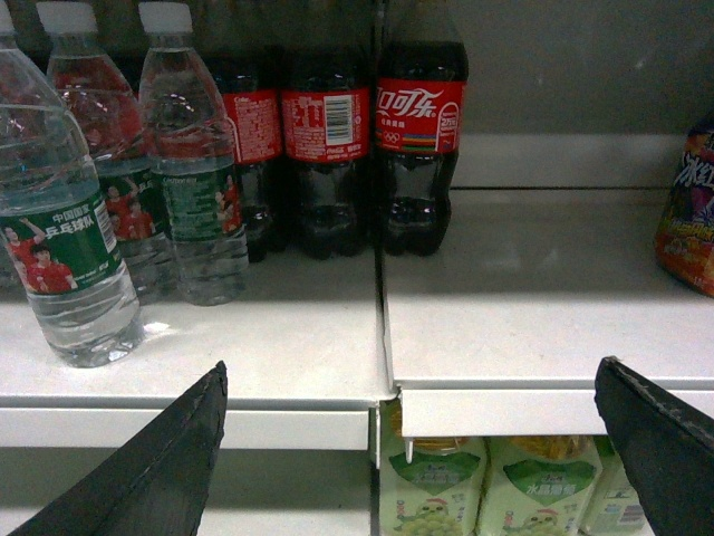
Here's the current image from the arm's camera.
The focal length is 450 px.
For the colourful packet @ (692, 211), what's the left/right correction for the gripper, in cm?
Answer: My estimate is 26.1 centimetres right.
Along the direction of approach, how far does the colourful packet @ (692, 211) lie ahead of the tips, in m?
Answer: 0.279 metres more.
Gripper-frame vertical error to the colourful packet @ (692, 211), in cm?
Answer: You'd move 7.0 centimetres down.
